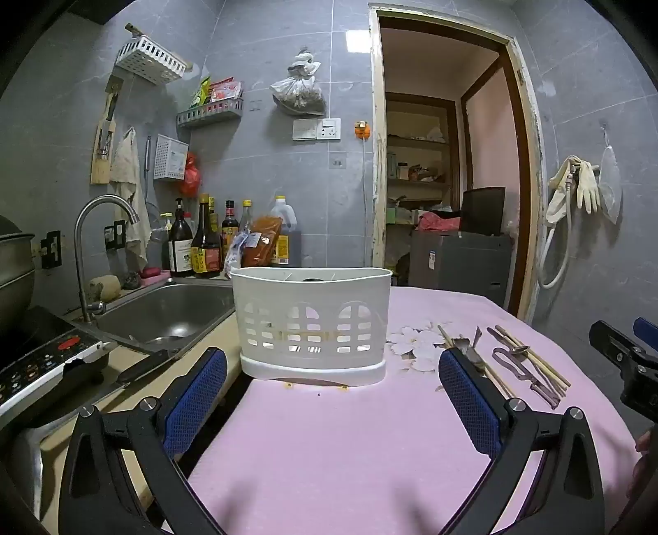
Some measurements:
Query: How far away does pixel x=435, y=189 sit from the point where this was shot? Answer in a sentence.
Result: The camera is 2.006 metres from pixel x=435, y=189.
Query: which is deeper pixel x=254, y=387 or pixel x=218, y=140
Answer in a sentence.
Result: Pixel x=218, y=140 sits farther back.
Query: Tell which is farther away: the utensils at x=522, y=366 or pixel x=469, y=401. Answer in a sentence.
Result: The utensils at x=522, y=366 are the farther one.
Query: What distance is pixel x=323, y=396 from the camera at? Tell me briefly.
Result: Roughly 0.258 metres.
